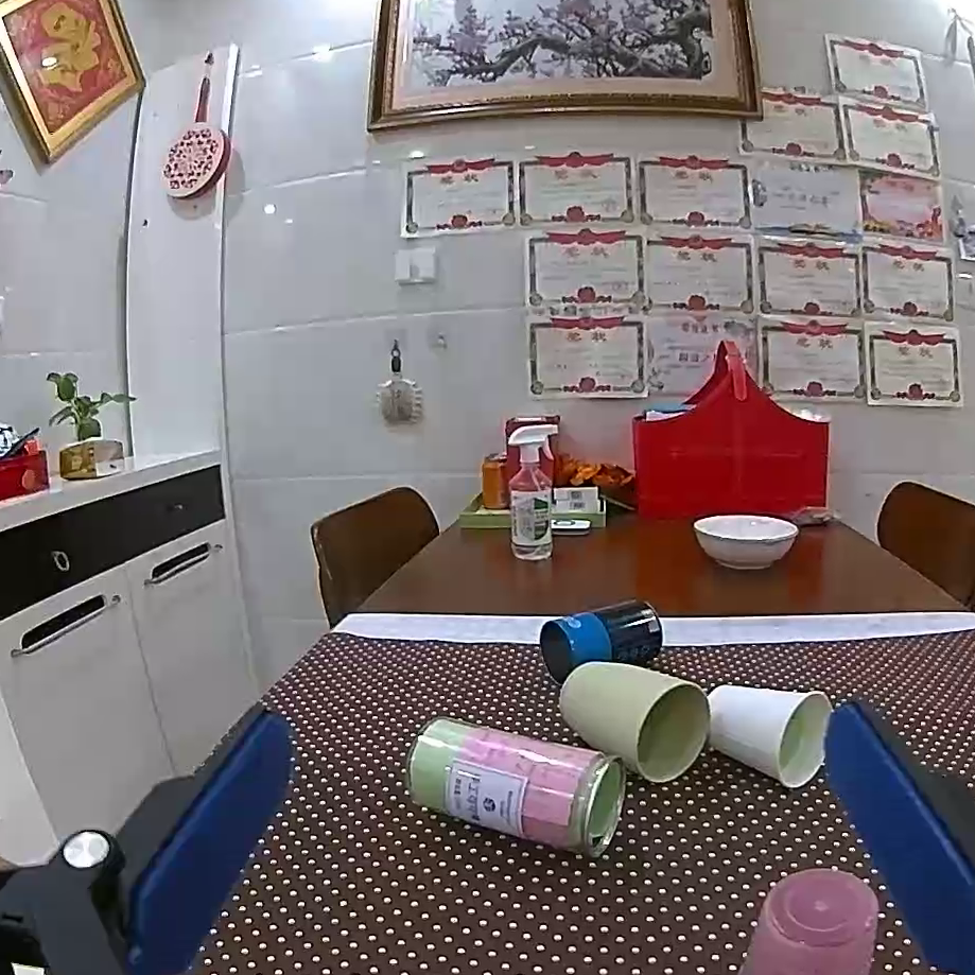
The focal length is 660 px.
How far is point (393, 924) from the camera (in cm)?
32.5
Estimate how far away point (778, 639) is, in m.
0.728
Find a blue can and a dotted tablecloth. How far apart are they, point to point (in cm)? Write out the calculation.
Blue can: at (602, 639), depth ~ 61.9 cm
Dotted tablecloth: at (389, 961), depth ~ 29.5 cm
Gap across the image ~ 19.0 cm
Depth gap = 61.9 - 29.5 = 32.4 cm
Straight-line distance = sqrt(gap across the image**2 + depth gap**2) = sqrt(19.0**2 + 32.4**2) = 37.6 cm
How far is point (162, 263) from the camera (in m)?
1.482
